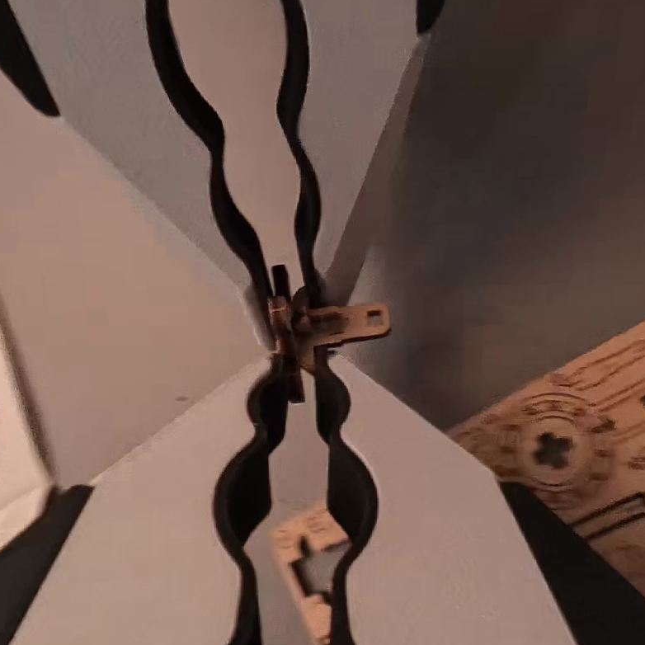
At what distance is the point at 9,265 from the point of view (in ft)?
0.76

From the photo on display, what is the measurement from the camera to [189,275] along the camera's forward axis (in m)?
0.20

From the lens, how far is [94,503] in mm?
89

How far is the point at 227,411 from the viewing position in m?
0.11

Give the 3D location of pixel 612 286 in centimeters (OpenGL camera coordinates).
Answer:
(6.2, 0.5, -14.8)

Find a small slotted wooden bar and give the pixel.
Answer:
(350, 321)

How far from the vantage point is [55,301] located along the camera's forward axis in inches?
8.58

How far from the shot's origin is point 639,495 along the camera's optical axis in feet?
0.45

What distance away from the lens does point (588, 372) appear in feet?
0.47

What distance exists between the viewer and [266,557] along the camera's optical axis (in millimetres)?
171
